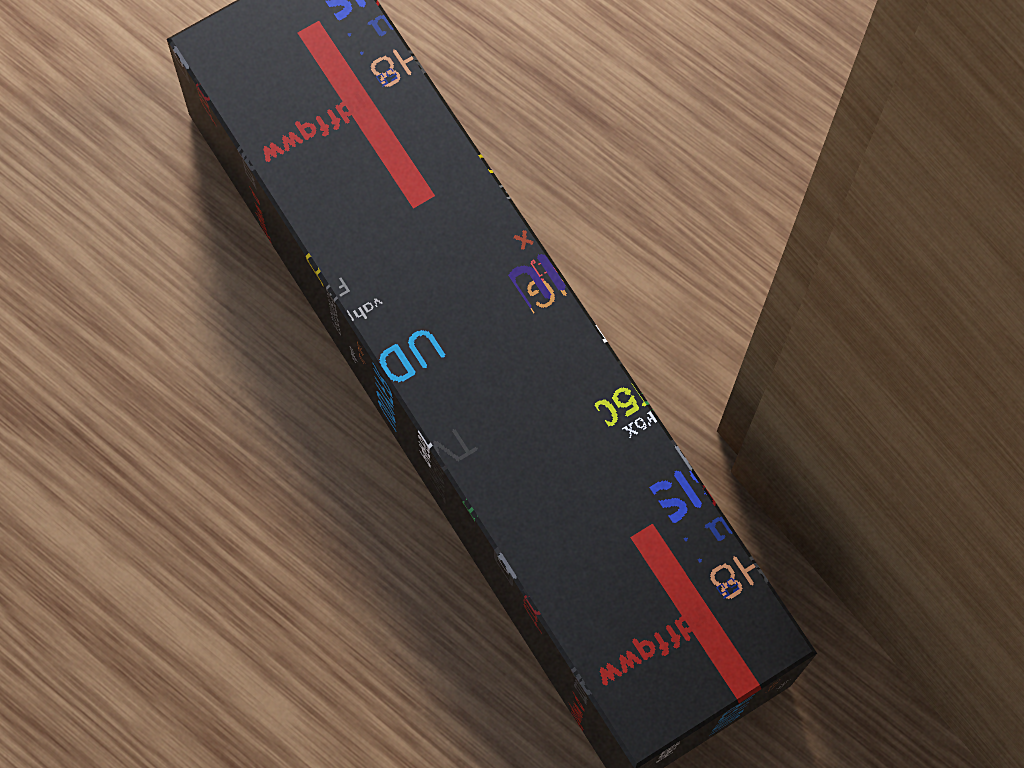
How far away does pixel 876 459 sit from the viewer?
1.318 ft

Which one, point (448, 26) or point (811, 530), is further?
point (448, 26)

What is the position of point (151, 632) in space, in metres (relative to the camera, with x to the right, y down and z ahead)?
(-0.075, 0.052, 0.477)

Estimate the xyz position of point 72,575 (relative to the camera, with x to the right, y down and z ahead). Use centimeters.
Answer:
(-9.3, 4.0, 48.0)

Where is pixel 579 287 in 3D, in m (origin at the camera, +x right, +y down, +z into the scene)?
(0.015, -0.021, 0.500)

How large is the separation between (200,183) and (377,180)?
0.197 ft

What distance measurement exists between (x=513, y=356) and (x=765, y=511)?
0.07 meters

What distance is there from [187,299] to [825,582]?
0.15 m

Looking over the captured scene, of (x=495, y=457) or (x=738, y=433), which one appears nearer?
(x=495, y=457)

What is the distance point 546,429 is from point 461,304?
0.101ft

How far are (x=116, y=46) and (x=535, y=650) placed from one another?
16.8 cm

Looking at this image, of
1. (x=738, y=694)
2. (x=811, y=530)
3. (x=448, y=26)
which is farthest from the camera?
(x=448, y=26)

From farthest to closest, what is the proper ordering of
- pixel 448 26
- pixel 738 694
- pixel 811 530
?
pixel 448 26 → pixel 811 530 → pixel 738 694

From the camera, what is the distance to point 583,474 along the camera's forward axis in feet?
1.46

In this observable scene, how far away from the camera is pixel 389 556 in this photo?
0.48 meters

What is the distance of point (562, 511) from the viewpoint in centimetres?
44.4

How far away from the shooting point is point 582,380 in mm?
452

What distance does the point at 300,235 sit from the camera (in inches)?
18.09

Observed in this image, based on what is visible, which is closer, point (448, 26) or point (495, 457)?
point (495, 457)

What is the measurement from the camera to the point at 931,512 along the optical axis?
15.56 inches

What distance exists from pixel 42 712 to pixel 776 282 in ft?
0.60

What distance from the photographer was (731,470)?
48.7 cm

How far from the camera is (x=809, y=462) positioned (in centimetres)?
43.6
